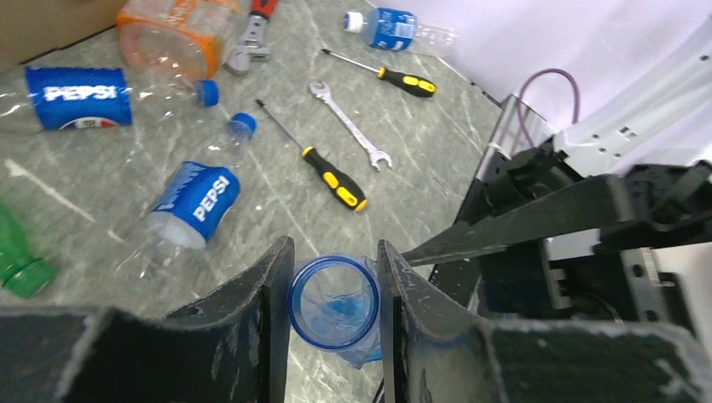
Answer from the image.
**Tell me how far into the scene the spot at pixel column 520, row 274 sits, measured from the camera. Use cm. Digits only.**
20.8

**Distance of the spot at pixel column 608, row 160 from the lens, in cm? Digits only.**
40.6

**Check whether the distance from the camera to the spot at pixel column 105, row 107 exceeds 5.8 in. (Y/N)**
Y

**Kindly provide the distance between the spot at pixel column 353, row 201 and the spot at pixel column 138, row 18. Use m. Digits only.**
0.316

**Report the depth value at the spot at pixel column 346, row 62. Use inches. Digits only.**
23.1

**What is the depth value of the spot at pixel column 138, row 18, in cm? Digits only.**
39.8

